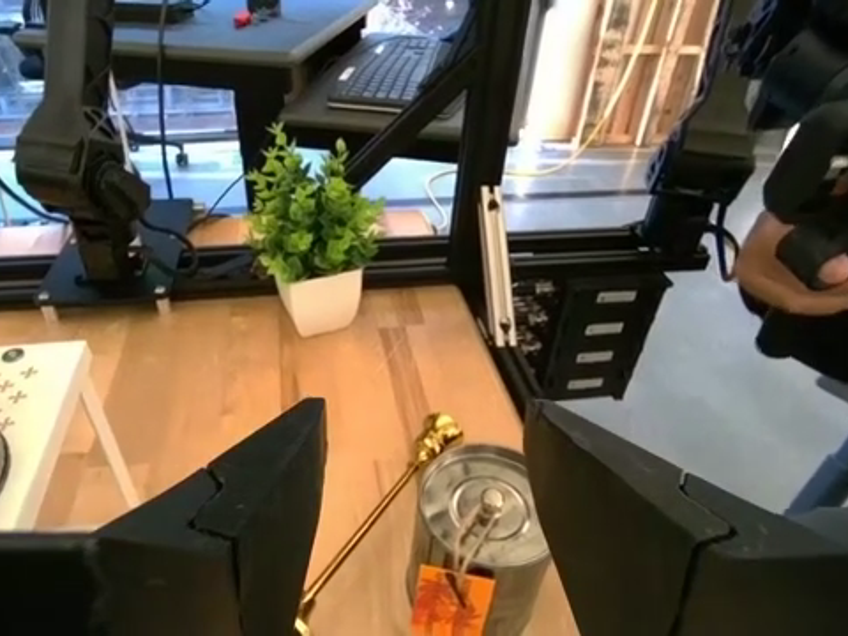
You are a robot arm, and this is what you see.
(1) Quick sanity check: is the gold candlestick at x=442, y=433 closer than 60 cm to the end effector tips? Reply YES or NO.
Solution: YES
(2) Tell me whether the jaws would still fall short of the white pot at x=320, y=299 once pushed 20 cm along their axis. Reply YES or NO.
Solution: YES
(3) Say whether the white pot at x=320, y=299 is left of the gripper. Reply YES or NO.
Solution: YES
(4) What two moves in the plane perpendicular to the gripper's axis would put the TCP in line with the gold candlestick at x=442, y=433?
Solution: 4.1 cm right, 16.1 cm down
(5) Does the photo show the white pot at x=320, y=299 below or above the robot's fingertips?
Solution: above
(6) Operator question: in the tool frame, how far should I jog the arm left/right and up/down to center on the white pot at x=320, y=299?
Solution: 5.6 cm left, 9.8 cm down
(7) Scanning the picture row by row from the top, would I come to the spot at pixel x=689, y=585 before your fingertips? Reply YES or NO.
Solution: NO
